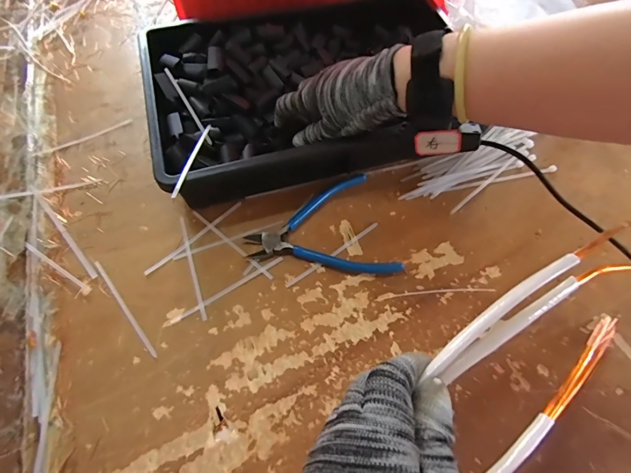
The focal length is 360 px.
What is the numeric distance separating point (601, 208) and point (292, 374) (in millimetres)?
366

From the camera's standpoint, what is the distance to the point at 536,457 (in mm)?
273

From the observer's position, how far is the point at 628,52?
0.201m

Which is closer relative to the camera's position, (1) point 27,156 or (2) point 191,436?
(2) point 191,436

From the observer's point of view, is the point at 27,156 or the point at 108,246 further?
the point at 27,156

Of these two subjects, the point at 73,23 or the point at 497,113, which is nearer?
the point at 497,113

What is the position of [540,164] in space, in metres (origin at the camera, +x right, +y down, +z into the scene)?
(0.260, -0.083, 0.415)

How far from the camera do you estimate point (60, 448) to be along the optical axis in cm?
27.1

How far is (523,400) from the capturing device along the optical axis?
0.965ft

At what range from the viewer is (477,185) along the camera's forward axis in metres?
0.403

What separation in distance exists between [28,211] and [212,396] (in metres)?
0.270

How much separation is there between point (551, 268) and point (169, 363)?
29.5 cm

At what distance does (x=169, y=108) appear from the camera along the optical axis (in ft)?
1.255

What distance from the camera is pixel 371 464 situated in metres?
0.157

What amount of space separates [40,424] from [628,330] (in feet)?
1.637

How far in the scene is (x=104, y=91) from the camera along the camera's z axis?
0.468m

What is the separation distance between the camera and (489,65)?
0.808 feet

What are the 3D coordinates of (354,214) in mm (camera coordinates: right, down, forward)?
(41, -23, 380)

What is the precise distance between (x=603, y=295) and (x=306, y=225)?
0.953 feet

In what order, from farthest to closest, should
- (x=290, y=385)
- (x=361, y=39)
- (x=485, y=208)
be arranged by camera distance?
1. (x=361, y=39)
2. (x=485, y=208)
3. (x=290, y=385)

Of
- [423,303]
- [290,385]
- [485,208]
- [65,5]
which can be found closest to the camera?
[290,385]

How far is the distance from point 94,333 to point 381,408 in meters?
0.266

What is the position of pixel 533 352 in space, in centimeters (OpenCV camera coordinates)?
(19.0, 10.1, 31.4)
